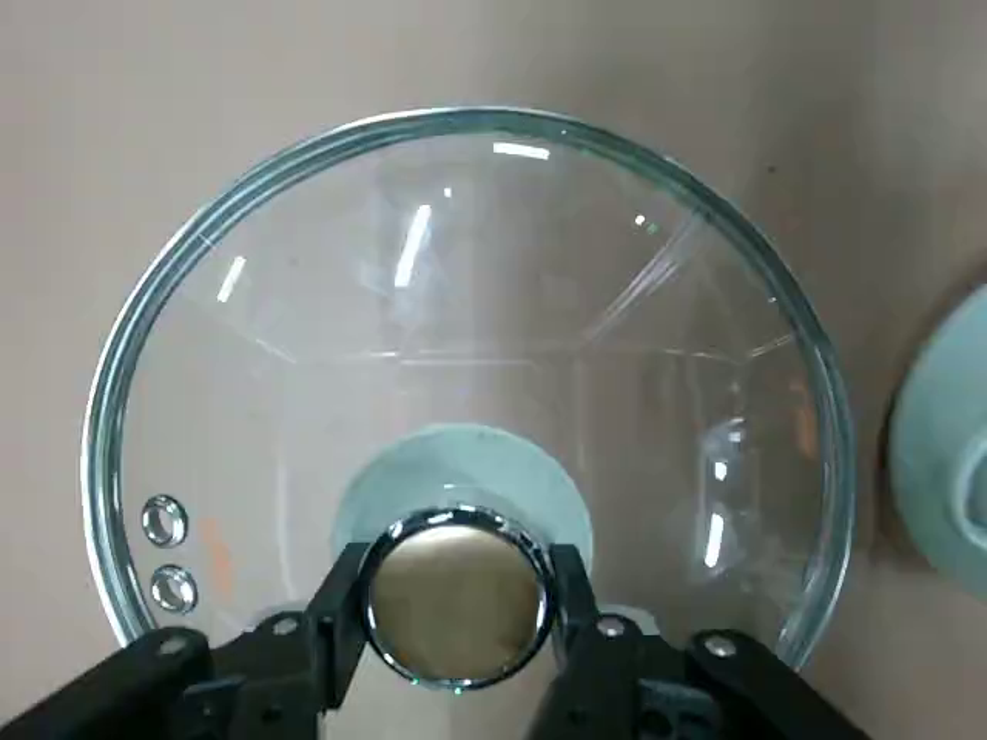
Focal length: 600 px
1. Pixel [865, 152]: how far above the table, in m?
0.000
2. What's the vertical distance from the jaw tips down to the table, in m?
0.243
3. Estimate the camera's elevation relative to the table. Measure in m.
0.383
